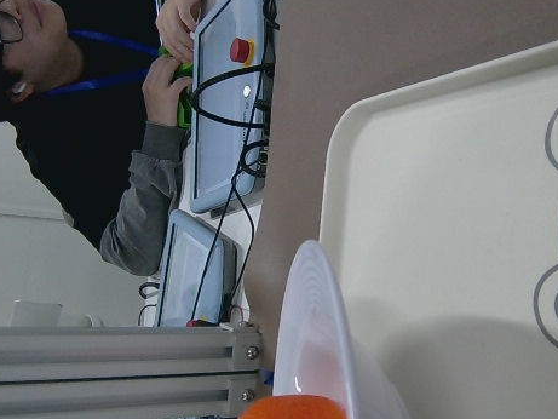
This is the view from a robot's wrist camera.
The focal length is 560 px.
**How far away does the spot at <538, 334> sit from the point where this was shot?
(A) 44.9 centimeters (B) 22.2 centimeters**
B

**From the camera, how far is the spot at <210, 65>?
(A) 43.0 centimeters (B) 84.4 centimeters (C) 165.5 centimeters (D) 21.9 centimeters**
B

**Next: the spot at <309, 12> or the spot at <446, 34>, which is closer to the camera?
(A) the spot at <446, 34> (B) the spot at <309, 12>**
A

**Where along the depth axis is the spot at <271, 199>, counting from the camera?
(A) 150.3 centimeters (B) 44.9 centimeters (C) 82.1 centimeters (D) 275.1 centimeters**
B

